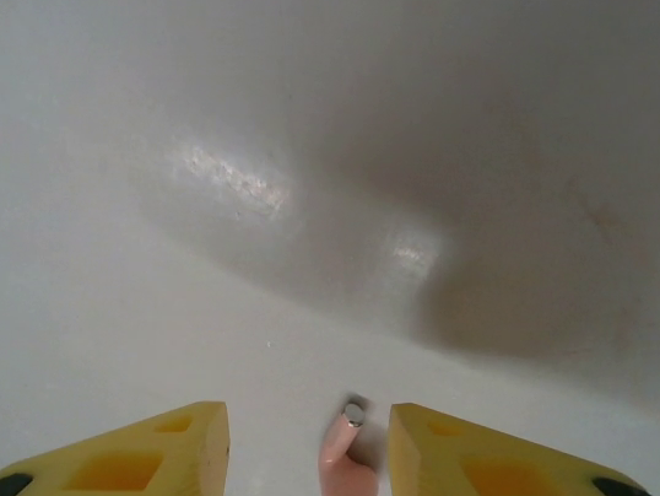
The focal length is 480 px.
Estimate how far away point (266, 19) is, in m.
0.081
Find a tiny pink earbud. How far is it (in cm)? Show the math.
Location: (349, 484)
Opposite edges: (319, 473), (370, 469)
Span in the image = sqrt((370 - 319)^2 + (473 - 469)^2) = 51 px
Physical span ≈ 1.4 cm
Depth = focal length * physical span / span in the image = 480 * 1.4 / 51 = 13.2 cm
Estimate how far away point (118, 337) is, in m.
0.137
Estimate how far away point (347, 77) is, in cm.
8.1
